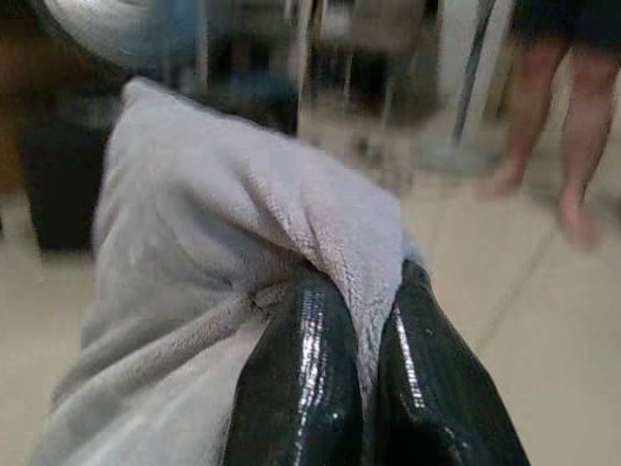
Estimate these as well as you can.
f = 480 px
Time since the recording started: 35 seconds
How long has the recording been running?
The recording has been running for 35 seconds.
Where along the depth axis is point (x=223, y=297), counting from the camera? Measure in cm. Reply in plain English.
11.0 centimeters or so.
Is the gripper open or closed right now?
Mostly closed
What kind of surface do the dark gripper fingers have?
Smooth and shiny
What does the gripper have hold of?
A light grey, fuzzy cloth
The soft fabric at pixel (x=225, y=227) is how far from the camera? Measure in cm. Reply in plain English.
Around 11.1 centimeters.
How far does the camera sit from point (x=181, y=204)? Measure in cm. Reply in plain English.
I'd estimate 11.6 centimeters.
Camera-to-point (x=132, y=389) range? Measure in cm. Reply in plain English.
Depth: 9.7 centimeters.
